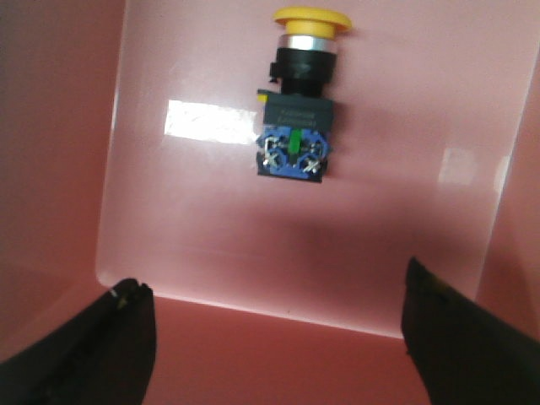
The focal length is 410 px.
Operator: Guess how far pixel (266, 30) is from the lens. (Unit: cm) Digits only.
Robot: 22.3
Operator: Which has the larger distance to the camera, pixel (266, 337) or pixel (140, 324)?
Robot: pixel (266, 337)
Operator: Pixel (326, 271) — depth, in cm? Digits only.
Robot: 23.8
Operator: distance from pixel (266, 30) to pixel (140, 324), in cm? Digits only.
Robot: 17.0
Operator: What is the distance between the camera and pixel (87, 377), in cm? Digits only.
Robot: 8.1
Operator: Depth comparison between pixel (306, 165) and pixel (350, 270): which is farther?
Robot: pixel (350, 270)
